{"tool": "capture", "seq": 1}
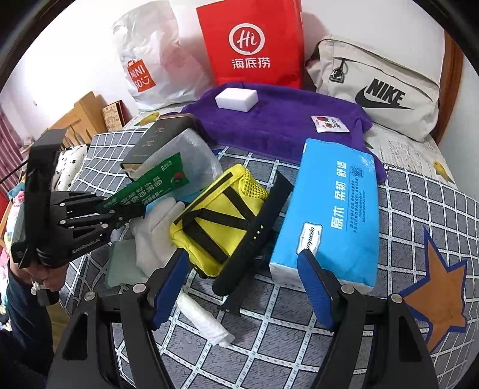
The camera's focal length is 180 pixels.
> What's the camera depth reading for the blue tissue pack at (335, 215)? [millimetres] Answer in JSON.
{"estimate_mm": 135}
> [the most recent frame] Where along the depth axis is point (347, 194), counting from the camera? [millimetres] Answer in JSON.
{"estimate_mm": 145}
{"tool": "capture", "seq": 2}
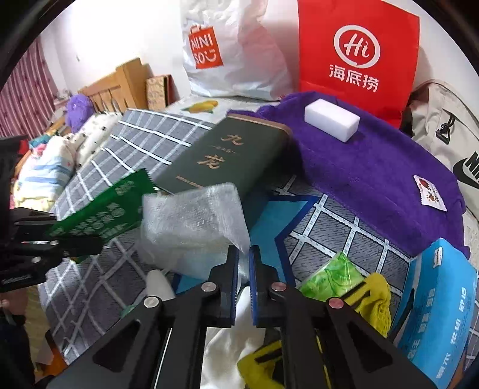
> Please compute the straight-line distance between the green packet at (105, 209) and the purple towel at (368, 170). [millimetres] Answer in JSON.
{"estimate_mm": 295}
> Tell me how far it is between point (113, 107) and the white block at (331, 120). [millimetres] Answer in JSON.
{"estimate_mm": 1275}
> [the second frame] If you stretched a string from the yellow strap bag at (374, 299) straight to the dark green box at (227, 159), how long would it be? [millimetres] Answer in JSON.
{"estimate_mm": 145}
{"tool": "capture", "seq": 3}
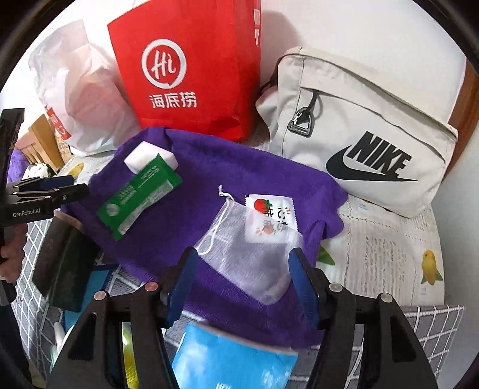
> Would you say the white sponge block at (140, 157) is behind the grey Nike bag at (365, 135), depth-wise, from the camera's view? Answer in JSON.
{"estimate": true}
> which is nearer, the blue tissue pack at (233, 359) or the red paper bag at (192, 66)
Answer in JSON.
{"estimate": "blue tissue pack"}
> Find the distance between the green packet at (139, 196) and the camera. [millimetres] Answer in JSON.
{"estimate_mm": 218}
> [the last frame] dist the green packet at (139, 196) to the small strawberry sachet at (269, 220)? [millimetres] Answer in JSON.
{"estimate_mm": 172}
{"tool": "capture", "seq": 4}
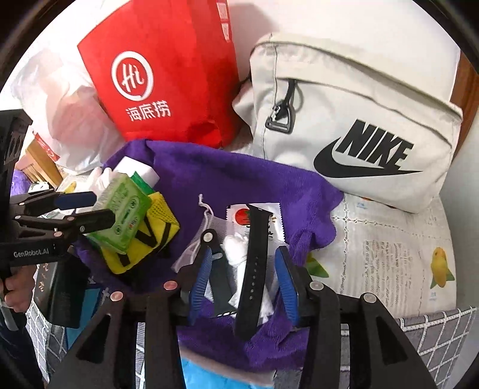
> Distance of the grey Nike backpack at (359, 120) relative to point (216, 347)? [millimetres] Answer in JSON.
{"estimate_mm": 250}
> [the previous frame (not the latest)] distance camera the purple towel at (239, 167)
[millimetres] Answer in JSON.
{"estimate_mm": 262}
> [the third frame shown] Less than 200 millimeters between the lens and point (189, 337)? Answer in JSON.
{"estimate": true}
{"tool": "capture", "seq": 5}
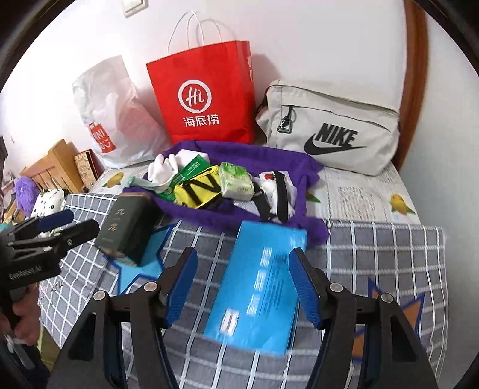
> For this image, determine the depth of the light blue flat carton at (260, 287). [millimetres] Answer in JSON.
{"estimate_mm": 180}
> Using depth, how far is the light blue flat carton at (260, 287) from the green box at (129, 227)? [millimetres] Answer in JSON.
{"estimate_mm": 219}
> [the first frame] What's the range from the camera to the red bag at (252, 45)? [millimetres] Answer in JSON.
{"estimate_mm": 301}
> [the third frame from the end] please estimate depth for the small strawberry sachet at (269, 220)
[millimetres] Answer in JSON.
{"estimate_mm": 214}
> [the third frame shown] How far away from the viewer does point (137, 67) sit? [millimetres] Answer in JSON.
{"estimate_mm": 198}
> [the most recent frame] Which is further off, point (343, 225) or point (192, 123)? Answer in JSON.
{"estimate": "point (192, 123)"}
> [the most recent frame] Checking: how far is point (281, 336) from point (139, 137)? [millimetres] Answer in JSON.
{"estimate_mm": 515}
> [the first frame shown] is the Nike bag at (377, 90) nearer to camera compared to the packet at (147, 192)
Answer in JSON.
{"estimate": false}
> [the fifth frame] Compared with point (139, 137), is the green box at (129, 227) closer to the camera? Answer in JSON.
{"estimate": true}
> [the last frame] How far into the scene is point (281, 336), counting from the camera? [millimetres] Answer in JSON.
{"estimate_mm": 144}
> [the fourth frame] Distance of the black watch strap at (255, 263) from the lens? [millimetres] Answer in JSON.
{"estimate_mm": 156}
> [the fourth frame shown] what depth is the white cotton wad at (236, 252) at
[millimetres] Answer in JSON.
{"estimate_mm": 162}
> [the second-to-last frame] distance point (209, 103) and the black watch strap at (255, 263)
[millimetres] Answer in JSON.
{"estimate_mm": 197}
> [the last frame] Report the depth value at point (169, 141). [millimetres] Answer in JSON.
{"estimate_mm": 497}
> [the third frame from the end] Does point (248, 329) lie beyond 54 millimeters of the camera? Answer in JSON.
{"estimate": true}
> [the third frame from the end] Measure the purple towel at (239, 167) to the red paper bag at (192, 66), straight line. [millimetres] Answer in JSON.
{"estimate_mm": 165}
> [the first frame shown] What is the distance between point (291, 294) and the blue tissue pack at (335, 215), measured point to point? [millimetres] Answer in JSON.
{"estimate_mm": 84}
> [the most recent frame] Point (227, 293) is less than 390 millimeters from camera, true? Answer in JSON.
{"estimate": true}
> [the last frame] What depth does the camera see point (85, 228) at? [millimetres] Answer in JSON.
{"estimate_mm": 119}
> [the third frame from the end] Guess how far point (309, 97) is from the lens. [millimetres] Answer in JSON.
{"estimate_mm": 196}
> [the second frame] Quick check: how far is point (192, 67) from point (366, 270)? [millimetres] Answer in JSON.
{"estimate_mm": 473}
